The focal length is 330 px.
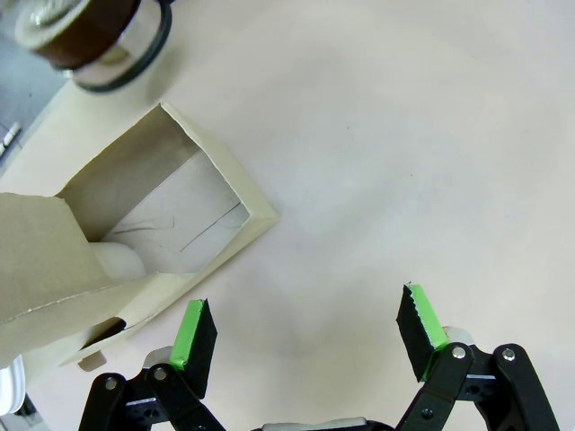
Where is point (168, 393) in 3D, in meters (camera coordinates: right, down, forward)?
(-0.034, 0.049, 0.080)

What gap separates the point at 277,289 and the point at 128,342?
148 mm

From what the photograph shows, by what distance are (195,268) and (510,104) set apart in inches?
11.69

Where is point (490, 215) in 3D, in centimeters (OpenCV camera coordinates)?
(15.6, -0.3, 21.8)

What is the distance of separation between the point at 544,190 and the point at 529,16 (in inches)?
7.36

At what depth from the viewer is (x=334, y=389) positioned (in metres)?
0.228

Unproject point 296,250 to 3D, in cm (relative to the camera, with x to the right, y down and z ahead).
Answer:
(0.7, 2.3, 23.9)

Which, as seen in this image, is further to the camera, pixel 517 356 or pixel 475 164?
pixel 475 164

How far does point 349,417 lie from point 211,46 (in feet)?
1.108

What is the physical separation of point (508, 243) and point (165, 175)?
0.919 ft

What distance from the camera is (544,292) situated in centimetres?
20.7

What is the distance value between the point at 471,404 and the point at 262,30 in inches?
14.49

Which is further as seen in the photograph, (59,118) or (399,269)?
(59,118)

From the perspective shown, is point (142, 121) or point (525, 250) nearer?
point (142, 121)

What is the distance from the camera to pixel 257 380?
0.238 m

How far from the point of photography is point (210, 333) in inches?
4.92

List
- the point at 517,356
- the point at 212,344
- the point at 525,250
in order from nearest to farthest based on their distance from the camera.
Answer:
the point at 517,356
the point at 212,344
the point at 525,250

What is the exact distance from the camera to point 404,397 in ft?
0.721

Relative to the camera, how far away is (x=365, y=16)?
0.791 feet

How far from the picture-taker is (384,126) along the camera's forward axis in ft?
0.769

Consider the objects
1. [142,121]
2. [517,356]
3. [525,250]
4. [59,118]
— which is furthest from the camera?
[59,118]

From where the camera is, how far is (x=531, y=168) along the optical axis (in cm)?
21.4

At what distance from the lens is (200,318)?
0.384 feet
